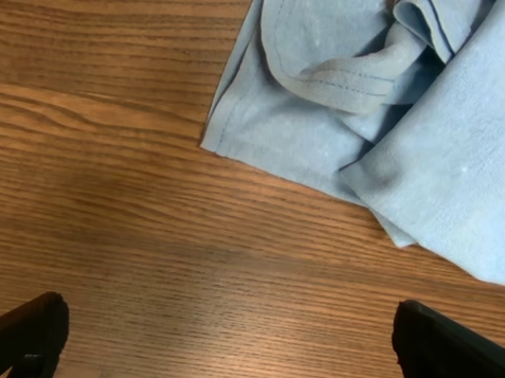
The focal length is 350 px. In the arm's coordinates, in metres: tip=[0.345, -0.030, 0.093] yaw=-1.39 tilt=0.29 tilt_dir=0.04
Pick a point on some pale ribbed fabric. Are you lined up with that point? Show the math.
Pale ribbed fabric: at (395, 106)
Spot straight below the gripper: (223, 221)
Gap right in the picture ≈ 0.087 m
Gap up in the picture ≈ 0.063 m
Picture right, in the arm's axes = (cos(yaw), sin(yaw)) = (cos(-1.39), sin(-1.39)) = (0.180, -0.984)
Picture up, in the arm's axes = (-sin(yaw), cos(yaw)) = (0.984, 0.180)
Move = gap right × picture right + gap up × picture up = 0.087 × (0.180, -0.984) + 0.063 × (0.984, 0.180) = (0.078, -0.074) m
Target = tip + move = (0.345, -0.030) + (0.078, -0.074) = (0.423, -0.104) m
Distance to move = √(0.078² + (-0.074)²) = 0.108 m
Lined up (within 0.02 m)? 0.108 ≥ 0.02, so no
